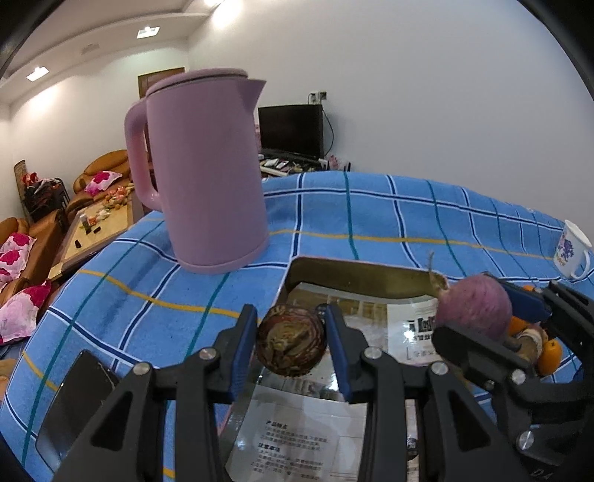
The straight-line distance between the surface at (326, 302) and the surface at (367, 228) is 0.15 metres.
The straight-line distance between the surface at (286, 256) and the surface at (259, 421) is 0.20 metres.
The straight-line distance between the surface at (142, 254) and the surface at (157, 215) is 0.11 metres.
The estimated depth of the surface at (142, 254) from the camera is 0.26 metres.
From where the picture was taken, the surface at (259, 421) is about 0.13 metres away.
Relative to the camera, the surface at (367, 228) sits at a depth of 0.32 metres.
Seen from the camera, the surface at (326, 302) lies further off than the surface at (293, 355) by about 0.12 metres.
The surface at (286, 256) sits 0.28 metres from the camera.
